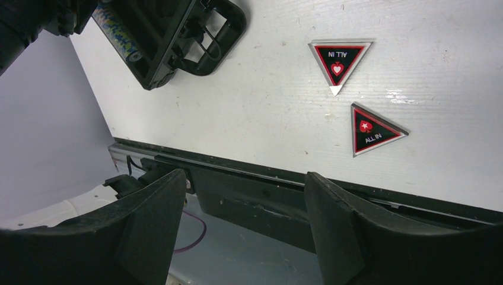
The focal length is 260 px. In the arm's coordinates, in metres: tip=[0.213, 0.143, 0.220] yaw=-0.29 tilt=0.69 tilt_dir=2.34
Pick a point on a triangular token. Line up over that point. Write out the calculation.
Triangular token: at (374, 132)
Where the gripper would land: (354, 78)
Gap right in the picture ≈ 0.037 m
Gap up in the picture ≈ -0.056 m
Picture right, in the arm's axes = (cos(yaw), sin(yaw)) = (cos(-0.29), sin(-0.29)) = (0.958, -0.286)
Picture up, in the arm's axes = (-sin(yaw), cos(yaw)) = (0.286, 0.958)
Move = gap right · picture right + gap up · picture up = 0.037 · (0.958, -0.286) + (-0.056) · (0.286, 0.958) = (0.019, -0.064) m
Target = tip + move = (0.213, 0.143) + (0.019, -0.064) = (0.232, 0.079) m
Length of the move = √(0.019² + (-0.064)²) = 0.067 m
Lined up before the move (within 0.02 m)? 0.067 ≥ 0.02, so no
